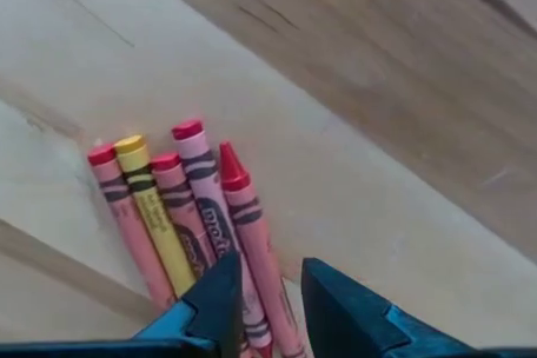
- Does the magenta crayon at (197, 157) lie left or right of the jaws?
= left
- how much further does the gripper need to advance to be level with the magenta crayon at (197, 157)
[mm] No need to be exact. Digits only.
= 7
- how far in front of the tool tip is the red-pink crayon at (246, 214), along the approach
[mm] No need to be exact. Digits only.
= 8
- Please report the distance between the fingertips and the yellow crayon at (132, 150). [mm] No need to be exact. Digits only.
= 54
- up or down, tool frame, gripper line to the red-pink crayon at (246, 214), how far
[mm] No need to be exact.
= up 14
- up or down in the picture so the gripper points at the magenta crayon at (197, 157)
= up
